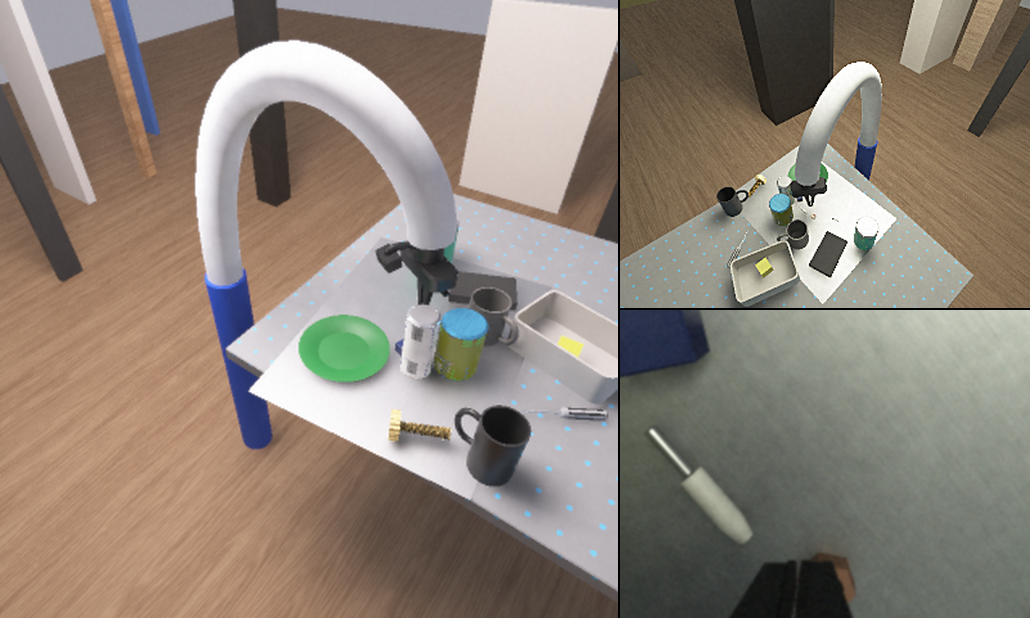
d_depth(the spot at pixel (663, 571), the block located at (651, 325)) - 4.7 cm
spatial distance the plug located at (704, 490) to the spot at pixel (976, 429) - 8.3 cm
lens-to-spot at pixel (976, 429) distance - 18.0 cm
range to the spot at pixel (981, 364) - 17.3 cm
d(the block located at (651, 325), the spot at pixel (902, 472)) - 8.5 cm
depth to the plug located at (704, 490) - 17.8 cm
